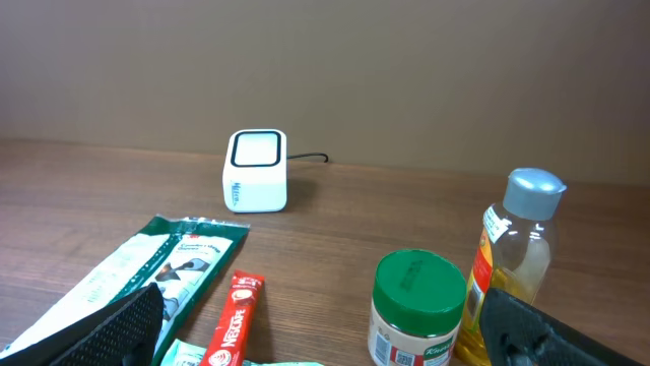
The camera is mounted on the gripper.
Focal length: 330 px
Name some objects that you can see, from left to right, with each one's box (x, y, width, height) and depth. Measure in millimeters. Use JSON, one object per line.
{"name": "green packet", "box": [0, 216, 249, 149], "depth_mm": 372}
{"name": "red snack stick packet", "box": [199, 270, 65, 96], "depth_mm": 241}
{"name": "white square device", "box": [222, 129, 65, 83], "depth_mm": 457}
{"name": "green lid jar", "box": [368, 250, 98, 116], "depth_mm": 209}
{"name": "clear oil bottle", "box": [455, 168, 111, 198], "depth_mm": 223}

